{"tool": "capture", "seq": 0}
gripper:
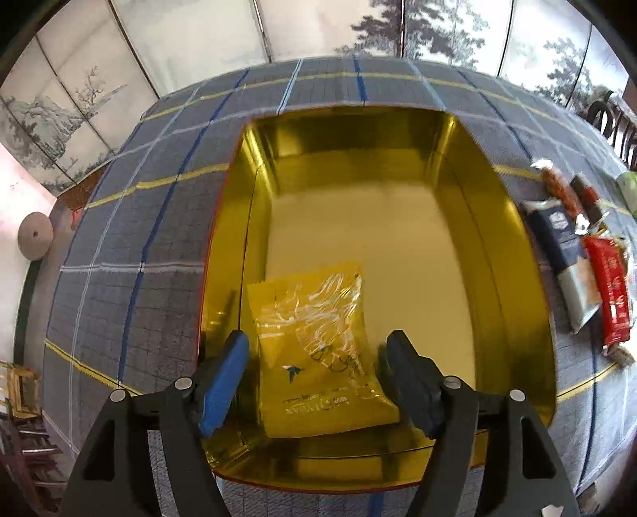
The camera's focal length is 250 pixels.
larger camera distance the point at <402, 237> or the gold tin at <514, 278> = point at <402, 237>
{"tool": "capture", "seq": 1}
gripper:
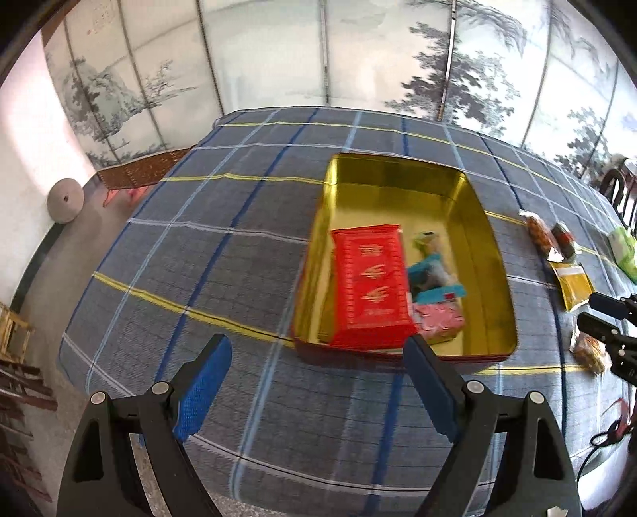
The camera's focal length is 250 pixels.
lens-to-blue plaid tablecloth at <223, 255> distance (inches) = 10.2
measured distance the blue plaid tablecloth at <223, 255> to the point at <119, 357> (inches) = 6.8
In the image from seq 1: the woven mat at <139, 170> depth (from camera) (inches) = 50.8
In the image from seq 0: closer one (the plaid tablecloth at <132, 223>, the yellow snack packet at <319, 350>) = yellow snack packet
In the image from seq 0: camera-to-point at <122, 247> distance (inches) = 7.8
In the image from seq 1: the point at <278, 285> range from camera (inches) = 9.2
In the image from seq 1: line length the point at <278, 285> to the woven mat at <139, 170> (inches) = 69.3
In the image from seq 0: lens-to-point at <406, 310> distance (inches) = 5.7
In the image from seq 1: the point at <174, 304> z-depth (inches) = 8.9
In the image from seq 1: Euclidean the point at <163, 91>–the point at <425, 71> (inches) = 48.6
